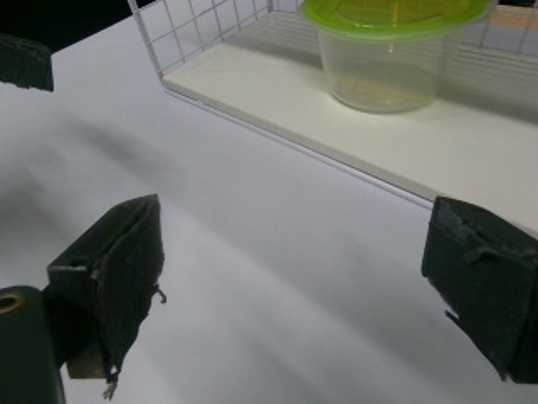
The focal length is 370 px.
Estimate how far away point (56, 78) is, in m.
0.397
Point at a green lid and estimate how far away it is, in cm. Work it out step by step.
Position in the image: (365, 19)
Edge pixels: (308, 19), (476, 19)
Size in the image = 476 - 308 = 168 px
Physical size ~ 8.8 cm
Depth = focal length * physical size / size in the image = 370 * 8.8 / 168 = 19.4 cm
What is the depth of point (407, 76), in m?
0.216
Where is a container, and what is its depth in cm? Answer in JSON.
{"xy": [387, 37], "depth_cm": 18.8}
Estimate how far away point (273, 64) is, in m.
0.310
